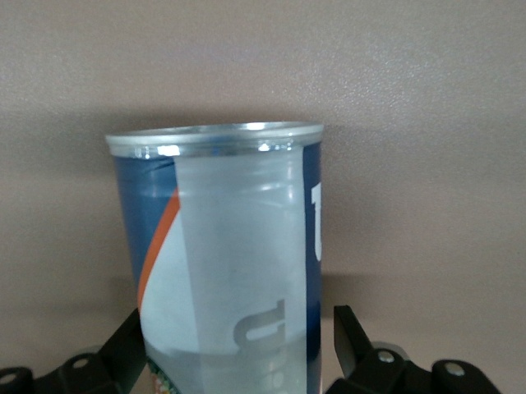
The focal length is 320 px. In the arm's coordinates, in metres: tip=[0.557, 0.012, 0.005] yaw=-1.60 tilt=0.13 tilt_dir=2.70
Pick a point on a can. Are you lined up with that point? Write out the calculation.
Can: at (222, 199)
Going straight down, the gripper lands at: (245, 305)
Offset right in the image ≈ 0.002 m
Offset up in the image ≈ 0.074 m
Image right, in the arm's axes = (cos(yaw), sin(yaw)) = (cos(-1.60), sin(-1.60)) = (-0.029, -1.000)
Image up, in the arm's axes = (-sin(yaw), cos(yaw)) = (1.000, -0.029)
Move = offset right × image right + offset up × image up = 0.002 × (-0.029, -1.000) + 0.074 × (1.000, -0.029) = (0.074, -0.004) m
Goal = tip + move = (0.557, 0.012) + (0.074, -0.004) = (0.631, 0.008) m
Length of the move = √(0.074² + (-0.004)²) = 0.074 m
Lined up (within 0.02 m)? 0.074 ≥ 0.02, so no
